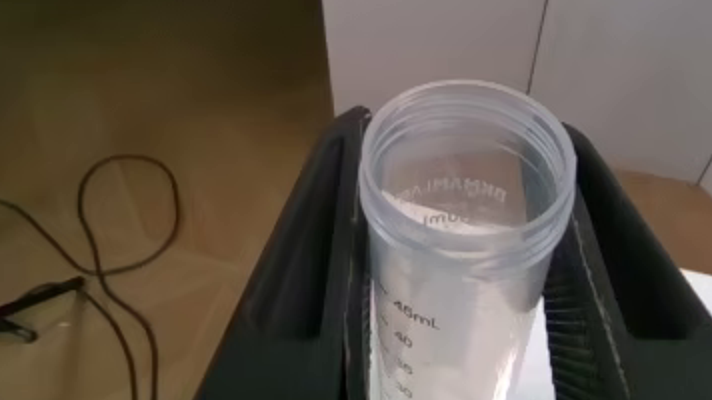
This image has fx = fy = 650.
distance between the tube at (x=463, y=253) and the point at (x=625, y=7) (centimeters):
113.1
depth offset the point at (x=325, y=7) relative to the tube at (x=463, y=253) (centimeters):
100.7
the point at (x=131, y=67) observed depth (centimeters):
173.3
